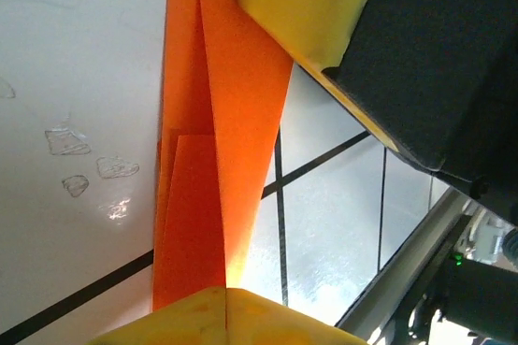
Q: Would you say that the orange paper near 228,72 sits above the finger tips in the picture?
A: Yes.
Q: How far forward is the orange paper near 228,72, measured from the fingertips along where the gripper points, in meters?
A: Estimated 0.039 m.
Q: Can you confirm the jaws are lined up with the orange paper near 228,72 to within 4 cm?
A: No.
